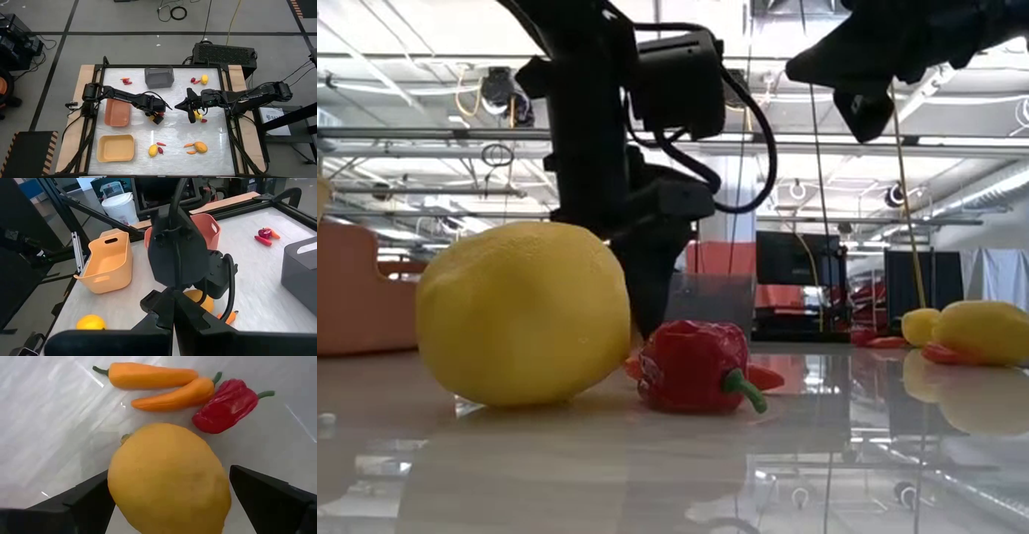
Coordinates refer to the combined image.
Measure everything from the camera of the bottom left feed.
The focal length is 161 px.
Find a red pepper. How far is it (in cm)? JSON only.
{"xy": [225, 405], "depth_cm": 9.0}
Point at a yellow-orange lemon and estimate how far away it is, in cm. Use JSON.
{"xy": [168, 479], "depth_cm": 6.8}
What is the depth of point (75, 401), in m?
0.102
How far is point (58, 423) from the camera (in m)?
0.104
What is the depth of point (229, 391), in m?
0.090
